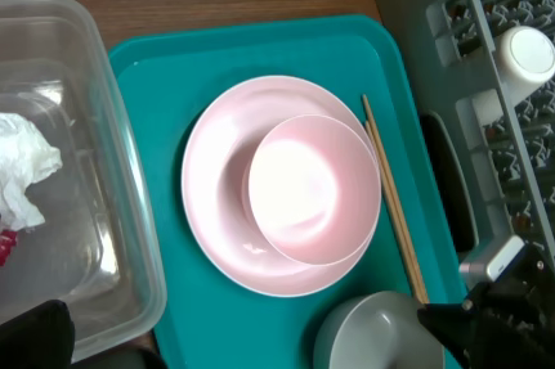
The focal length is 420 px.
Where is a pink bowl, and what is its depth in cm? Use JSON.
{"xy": [314, 183], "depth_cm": 37.8}
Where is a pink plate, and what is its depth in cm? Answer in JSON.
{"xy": [268, 99], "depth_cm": 36.3}
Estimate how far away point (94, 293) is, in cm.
29.7
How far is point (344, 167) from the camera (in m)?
0.376
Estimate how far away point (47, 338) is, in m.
0.085
